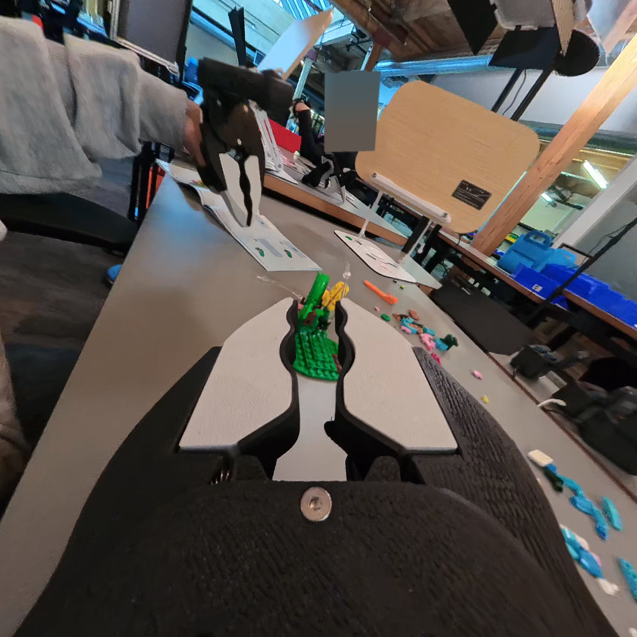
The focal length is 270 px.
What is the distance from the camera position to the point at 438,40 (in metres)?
4.987

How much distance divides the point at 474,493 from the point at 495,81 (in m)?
5.761

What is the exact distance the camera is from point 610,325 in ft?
4.287

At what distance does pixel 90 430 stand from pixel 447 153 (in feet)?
2.432

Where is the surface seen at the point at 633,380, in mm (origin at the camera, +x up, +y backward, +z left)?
(-281, -1218, -1438)

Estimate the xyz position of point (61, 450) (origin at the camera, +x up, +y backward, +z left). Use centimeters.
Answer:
(-6.4, -13.0, 12.5)

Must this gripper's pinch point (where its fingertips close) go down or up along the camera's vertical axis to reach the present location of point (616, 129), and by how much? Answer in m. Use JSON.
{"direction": "up", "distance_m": 2.070}

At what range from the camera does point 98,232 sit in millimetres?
318

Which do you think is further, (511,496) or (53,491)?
(53,491)

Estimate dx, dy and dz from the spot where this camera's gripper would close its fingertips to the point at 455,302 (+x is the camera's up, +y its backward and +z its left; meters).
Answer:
(0.033, -0.553, -0.359)

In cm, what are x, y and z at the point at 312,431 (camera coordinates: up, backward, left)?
(-8.6, -20.3, 0.5)

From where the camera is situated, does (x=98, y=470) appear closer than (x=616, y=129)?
Yes

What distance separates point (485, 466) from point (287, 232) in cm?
54.2

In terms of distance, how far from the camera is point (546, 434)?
365mm

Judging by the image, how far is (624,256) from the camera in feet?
9.160

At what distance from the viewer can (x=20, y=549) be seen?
4.05 inches

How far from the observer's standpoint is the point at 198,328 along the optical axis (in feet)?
0.766

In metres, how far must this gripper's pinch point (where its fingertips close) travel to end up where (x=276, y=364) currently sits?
0.063

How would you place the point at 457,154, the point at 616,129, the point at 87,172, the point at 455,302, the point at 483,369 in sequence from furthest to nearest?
the point at 616,129 > the point at 455,302 > the point at 457,154 > the point at 483,369 > the point at 87,172

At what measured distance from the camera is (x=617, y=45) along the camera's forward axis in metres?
2.213

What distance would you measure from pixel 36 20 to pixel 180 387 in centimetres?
518.2

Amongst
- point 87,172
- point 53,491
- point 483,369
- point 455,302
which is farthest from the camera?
point 455,302

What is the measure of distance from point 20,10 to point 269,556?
16.530 feet

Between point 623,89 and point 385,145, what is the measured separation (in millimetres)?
2941

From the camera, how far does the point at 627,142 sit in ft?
9.543

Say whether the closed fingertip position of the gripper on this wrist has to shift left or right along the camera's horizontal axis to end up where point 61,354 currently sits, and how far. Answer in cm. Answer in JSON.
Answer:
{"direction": "left", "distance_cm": 28.8}

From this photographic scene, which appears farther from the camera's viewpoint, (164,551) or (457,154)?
(457,154)
